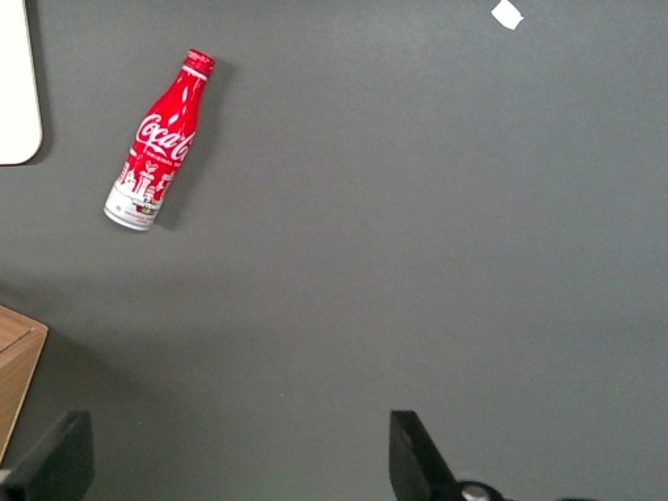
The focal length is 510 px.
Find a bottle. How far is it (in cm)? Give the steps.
Position in the image: (169, 125)
Edge pixels: (122, 223), (204, 53)
Size in pixels = sqrt((204 - 122)^2 + (223 - 53)^2) = 189 px
Real size: about 18.6 cm
Depth = focal length * real size / size in pixels = 510 * 18.6 / 189 = 50.2 cm
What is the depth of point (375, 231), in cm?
54.8
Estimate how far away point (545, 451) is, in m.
0.60
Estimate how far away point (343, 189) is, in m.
0.54
